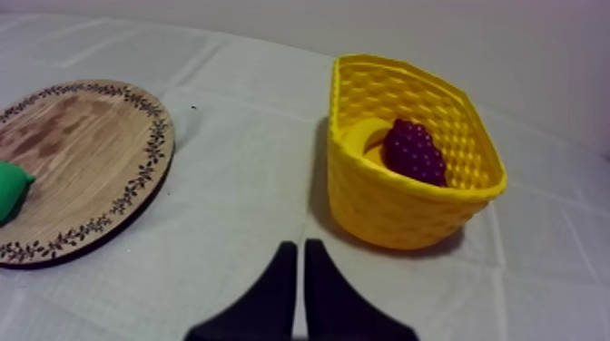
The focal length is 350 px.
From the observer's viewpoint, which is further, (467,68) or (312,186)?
(467,68)

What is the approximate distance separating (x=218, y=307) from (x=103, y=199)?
0.155 m

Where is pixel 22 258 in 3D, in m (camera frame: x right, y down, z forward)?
(-0.258, 0.077, 0.225)

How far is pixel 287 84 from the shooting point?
1.702 feet

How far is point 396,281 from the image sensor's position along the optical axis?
1.022 feet

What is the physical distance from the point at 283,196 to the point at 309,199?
0.090ft

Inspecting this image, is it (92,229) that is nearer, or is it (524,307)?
(92,229)

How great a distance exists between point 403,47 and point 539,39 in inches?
10.78

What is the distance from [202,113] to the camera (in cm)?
43.0

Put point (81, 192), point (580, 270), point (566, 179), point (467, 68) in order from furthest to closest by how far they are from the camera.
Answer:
1. point (467, 68)
2. point (566, 179)
3. point (580, 270)
4. point (81, 192)

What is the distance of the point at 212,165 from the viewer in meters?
0.371

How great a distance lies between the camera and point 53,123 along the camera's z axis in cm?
35.8

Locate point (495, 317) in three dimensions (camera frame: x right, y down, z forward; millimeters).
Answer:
(179, 145, 297)

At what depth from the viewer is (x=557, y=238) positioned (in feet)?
1.310

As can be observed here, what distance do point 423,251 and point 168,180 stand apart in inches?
10.68

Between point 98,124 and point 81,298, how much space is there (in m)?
0.228

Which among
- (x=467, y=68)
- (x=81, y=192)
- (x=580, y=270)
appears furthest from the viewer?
(x=467, y=68)

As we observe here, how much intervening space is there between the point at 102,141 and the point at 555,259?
575 millimetres

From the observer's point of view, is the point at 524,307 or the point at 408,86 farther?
the point at 408,86

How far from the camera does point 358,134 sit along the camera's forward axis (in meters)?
0.414

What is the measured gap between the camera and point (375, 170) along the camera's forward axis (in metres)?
0.260

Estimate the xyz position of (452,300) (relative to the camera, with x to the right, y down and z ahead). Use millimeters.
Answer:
(132, 124, 305)

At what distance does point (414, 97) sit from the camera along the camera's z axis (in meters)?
0.439
